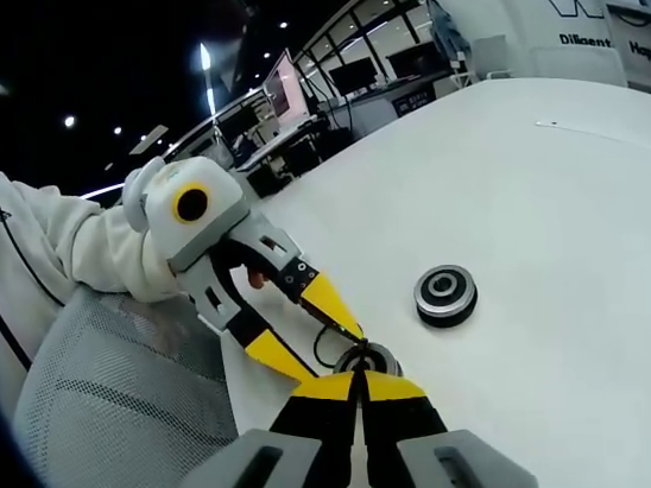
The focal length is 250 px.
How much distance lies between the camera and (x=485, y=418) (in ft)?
0.289

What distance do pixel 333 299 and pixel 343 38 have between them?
4.667 metres

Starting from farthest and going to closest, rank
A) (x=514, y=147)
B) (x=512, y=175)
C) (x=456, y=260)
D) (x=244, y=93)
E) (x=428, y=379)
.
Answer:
(x=244, y=93) → (x=514, y=147) → (x=512, y=175) → (x=456, y=260) → (x=428, y=379)

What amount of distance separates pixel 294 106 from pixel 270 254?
71.3 cm

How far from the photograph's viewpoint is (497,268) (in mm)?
155

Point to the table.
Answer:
(577, 260)

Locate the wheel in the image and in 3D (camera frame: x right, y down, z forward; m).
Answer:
[372, 357], at (0.027, 0.069, 0.140)

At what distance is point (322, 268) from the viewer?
0.273 m

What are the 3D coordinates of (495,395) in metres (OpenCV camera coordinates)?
(0.090, 0.082, 0.094)

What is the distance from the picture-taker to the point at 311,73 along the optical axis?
408.4 centimetres

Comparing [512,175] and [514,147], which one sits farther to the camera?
[514,147]

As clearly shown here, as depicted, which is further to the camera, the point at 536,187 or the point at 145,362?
the point at 145,362

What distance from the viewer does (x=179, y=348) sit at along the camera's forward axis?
28.4 centimetres

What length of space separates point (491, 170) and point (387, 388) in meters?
0.286

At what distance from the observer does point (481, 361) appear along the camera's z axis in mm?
114

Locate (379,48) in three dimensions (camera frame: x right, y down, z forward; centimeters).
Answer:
(72.3, -299.4, 290.8)

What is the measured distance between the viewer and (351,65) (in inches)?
82.48

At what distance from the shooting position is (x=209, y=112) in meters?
4.345

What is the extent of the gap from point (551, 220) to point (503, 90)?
2.191ft
